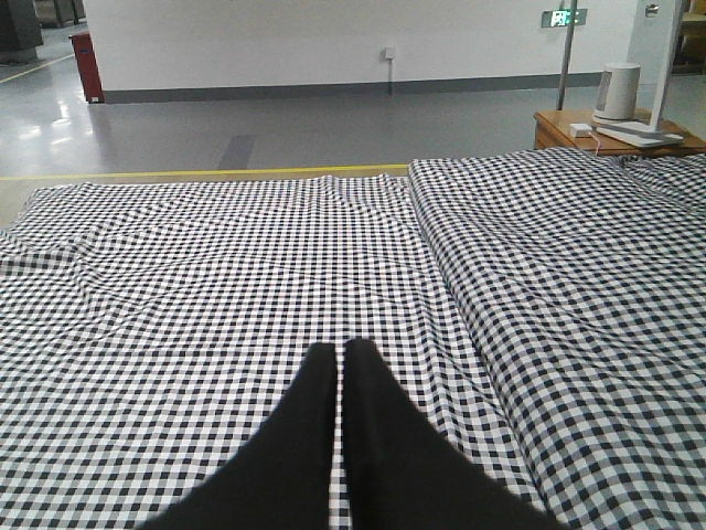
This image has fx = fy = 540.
Which object, the spot at (186, 236) or the spot at (380, 436), has more distance to the camera?
the spot at (186, 236)
Which object, the spot at (253, 130) or the spot at (387, 191), has more distance to the camera?
the spot at (253, 130)
Which object, the spot at (571, 115) or the spot at (277, 240), has more distance to the camera?
the spot at (571, 115)
From the camera, how far is the spot at (100, 220)? (Unit: feet)
roughly 4.3 feet
